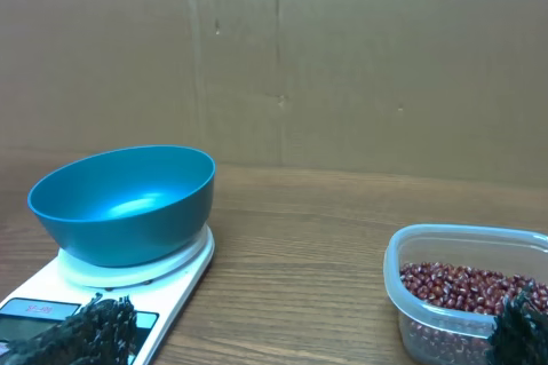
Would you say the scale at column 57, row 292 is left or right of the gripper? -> left
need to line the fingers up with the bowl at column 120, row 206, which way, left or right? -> left
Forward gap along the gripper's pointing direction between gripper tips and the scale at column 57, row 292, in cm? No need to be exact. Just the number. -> 19
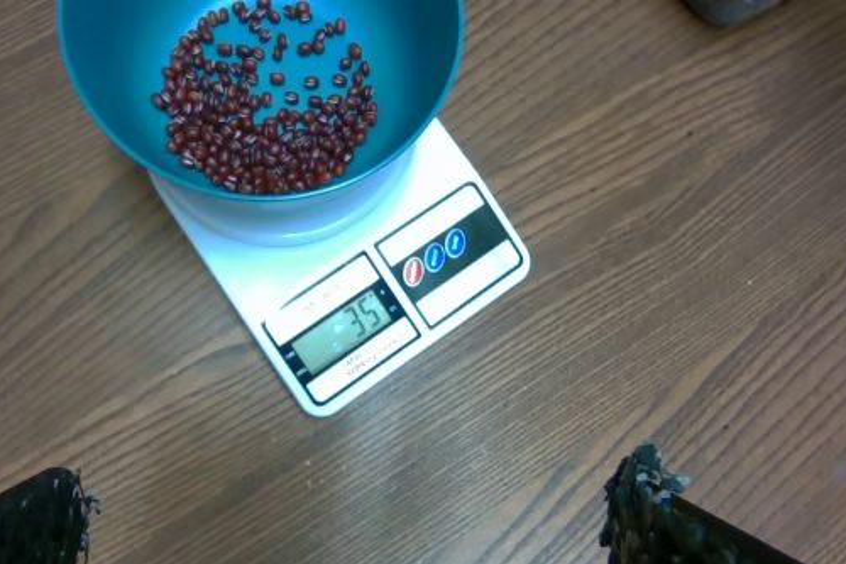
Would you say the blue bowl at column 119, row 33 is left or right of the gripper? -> left
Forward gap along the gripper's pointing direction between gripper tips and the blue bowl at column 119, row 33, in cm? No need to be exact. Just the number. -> 21
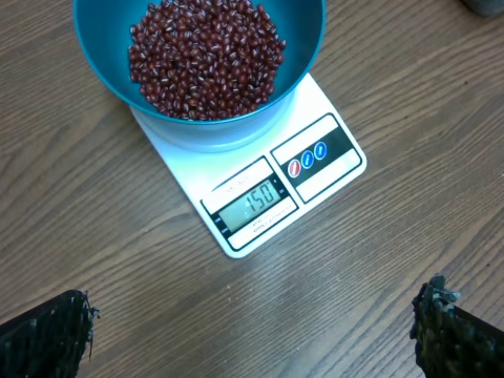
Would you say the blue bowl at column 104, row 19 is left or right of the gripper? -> left
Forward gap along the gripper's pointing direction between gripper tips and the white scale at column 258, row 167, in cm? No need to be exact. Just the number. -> 20
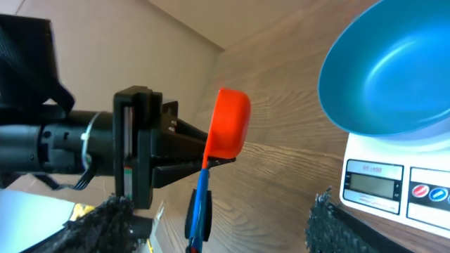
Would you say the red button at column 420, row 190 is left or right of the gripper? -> right
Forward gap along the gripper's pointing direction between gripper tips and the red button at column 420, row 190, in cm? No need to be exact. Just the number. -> 12
